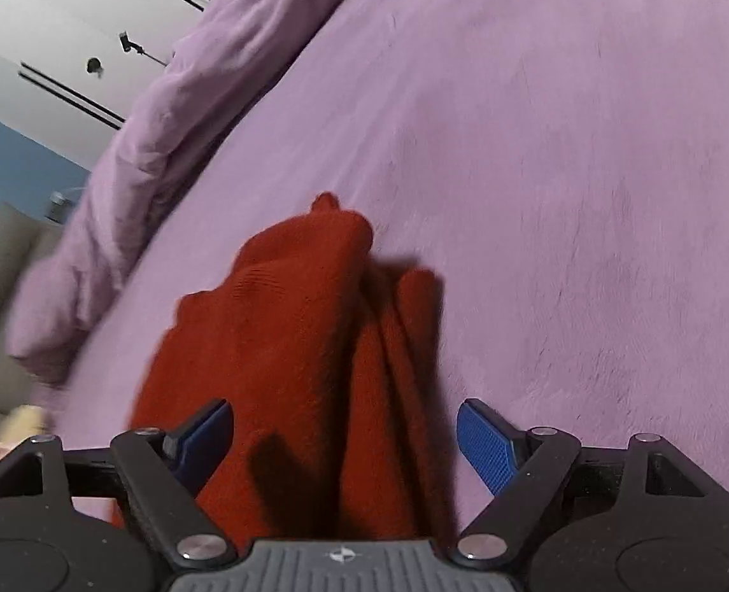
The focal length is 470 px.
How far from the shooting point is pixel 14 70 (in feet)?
5.62

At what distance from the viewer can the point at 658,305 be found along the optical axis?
110mm

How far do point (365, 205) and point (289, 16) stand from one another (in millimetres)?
461

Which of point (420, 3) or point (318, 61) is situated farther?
point (318, 61)

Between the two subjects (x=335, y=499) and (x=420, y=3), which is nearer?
(x=335, y=499)

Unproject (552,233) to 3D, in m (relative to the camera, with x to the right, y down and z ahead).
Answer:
(0.063, -0.021, 0.149)

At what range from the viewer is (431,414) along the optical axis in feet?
0.50

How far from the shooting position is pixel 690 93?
4.68 inches

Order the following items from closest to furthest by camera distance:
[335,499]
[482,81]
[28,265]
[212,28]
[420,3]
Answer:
[335,499], [482,81], [420,3], [212,28], [28,265]

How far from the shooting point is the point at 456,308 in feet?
0.56

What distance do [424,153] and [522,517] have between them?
19.6cm

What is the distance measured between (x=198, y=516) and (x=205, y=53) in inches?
27.57

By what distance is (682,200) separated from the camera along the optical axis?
11.4 centimetres

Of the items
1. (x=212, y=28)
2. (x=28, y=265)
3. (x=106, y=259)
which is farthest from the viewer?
(x=28, y=265)

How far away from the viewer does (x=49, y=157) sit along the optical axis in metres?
2.12

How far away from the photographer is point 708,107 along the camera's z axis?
0.368ft

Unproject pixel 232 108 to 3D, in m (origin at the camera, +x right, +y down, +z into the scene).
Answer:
(-0.203, -0.292, 0.678)

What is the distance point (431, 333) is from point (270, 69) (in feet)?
1.90

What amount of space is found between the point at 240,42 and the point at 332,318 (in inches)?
23.18

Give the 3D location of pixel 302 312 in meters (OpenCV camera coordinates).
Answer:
(-0.022, 0.006, 0.167)

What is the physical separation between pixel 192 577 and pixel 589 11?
0.779 feet

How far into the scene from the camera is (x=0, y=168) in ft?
6.09

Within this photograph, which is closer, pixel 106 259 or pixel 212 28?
pixel 212 28
